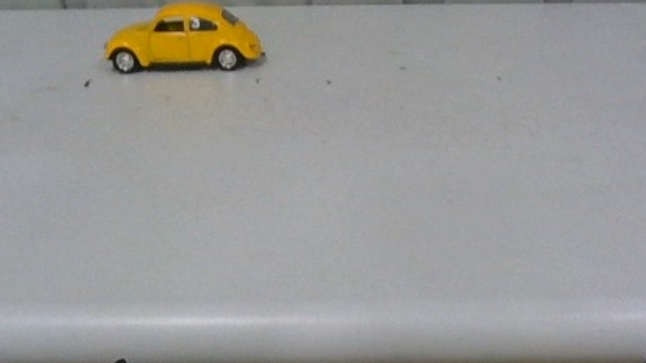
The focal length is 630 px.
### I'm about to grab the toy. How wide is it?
About 0.046 m.

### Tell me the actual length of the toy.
I make the toy about 0.111 m.

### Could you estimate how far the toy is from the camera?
0.471 m, roughly.

